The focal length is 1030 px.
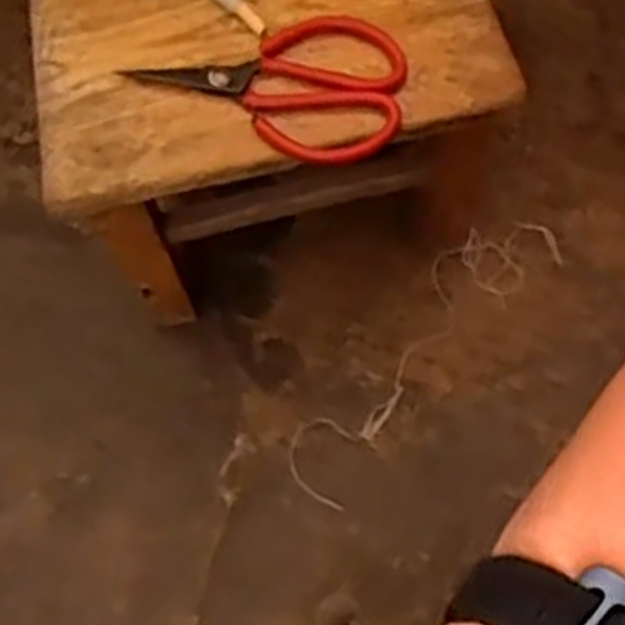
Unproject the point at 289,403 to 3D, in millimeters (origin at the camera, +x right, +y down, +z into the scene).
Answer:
(-17, 69, 787)

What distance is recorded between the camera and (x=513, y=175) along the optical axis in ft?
2.731

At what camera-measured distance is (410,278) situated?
0.809m

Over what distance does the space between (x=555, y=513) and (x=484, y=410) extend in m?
0.516

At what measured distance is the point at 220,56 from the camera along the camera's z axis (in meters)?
0.587

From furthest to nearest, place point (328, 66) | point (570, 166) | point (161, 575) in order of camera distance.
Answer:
point (570, 166)
point (161, 575)
point (328, 66)

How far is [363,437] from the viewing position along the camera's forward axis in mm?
775

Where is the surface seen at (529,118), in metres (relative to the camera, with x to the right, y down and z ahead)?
(0.181, -0.162, 0.848)

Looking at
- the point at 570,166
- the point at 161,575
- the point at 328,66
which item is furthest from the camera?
the point at 570,166

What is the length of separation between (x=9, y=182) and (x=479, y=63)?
44.6 cm

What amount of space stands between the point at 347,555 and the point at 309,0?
392 millimetres

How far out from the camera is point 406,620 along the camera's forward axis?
28.86 inches

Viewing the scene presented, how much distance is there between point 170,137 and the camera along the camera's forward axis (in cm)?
57.7

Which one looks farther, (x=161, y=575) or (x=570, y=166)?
(x=570, y=166)

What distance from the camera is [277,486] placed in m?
0.772

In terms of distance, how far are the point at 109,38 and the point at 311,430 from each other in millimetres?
328

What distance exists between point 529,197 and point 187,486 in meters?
0.352

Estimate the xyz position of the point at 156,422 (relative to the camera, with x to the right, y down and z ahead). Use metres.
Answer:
(-0.117, 0.082, 0.784)

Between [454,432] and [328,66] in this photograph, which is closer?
[328,66]

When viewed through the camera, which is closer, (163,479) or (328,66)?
(328,66)

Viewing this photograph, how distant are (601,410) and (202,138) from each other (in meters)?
0.347

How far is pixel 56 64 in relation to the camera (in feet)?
1.946

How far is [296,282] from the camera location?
81.2 cm
